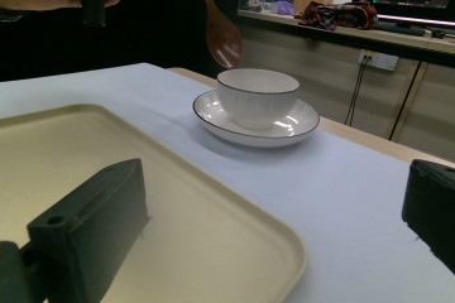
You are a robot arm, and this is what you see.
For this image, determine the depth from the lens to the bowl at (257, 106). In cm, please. The bowl at (257, 106) sits about 33.9 cm away.
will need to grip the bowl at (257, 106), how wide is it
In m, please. I'd put it at 0.101 m.
